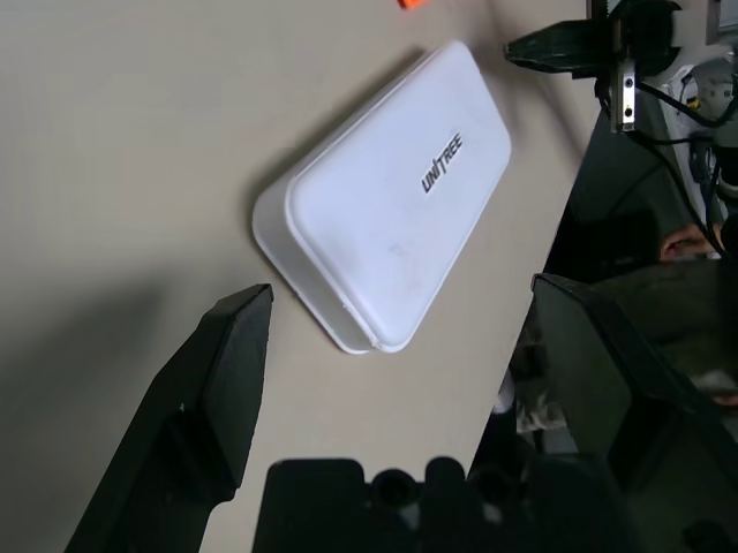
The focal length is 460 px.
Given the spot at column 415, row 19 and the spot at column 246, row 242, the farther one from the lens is the spot at column 415, row 19.
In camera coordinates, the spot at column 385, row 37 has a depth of 24.3 centimetres.
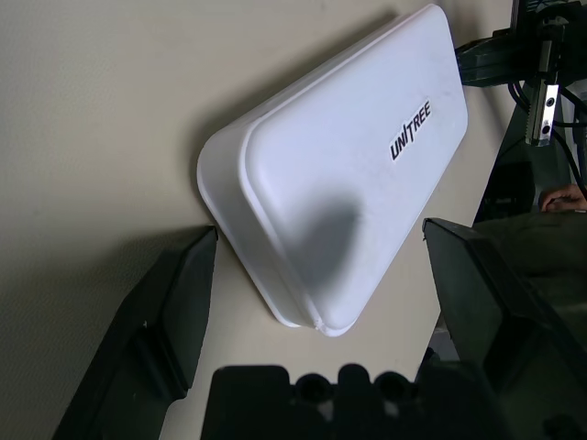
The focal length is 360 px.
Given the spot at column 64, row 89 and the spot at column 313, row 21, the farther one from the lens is the spot at column 313, row 21.
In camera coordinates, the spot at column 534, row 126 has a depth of 29.0 centimetres.
